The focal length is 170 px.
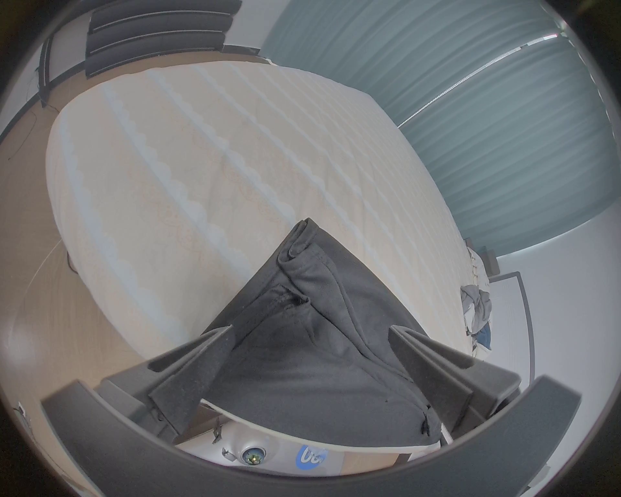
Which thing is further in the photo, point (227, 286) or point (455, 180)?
point (455, 180)

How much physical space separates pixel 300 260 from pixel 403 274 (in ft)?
0.769

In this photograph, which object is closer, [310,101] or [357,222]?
[357,222]

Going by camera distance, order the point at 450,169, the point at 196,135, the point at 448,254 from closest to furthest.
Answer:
the point at 196,135, the point at 448,254, the point at 450,169

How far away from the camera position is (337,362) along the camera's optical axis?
6.24 inches

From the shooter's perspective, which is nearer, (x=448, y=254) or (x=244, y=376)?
(x=244, y=376)

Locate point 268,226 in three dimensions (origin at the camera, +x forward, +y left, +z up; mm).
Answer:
(168, 42, 23)

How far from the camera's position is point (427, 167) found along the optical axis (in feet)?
3.980

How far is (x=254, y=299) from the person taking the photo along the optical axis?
13.7 centimetres

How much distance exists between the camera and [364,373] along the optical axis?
172 millimetres

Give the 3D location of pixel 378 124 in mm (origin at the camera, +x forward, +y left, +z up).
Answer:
(605, -305, 548)

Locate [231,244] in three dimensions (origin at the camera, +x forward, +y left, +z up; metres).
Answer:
(0.142, 0.070, 0.004)

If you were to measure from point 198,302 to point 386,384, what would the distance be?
25.5cm

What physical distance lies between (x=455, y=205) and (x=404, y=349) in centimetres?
185.6

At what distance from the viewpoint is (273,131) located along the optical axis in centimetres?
21.7

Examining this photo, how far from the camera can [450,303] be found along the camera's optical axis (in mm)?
450

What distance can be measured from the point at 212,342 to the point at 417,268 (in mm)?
405

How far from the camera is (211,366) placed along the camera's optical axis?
0.217ft

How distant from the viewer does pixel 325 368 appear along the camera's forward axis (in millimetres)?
147

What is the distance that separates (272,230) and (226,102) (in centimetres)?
21.9

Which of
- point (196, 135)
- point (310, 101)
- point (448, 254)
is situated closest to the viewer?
point (196, 135)

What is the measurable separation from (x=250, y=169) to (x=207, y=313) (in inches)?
6.10

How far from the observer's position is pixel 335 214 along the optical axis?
0.763 ft
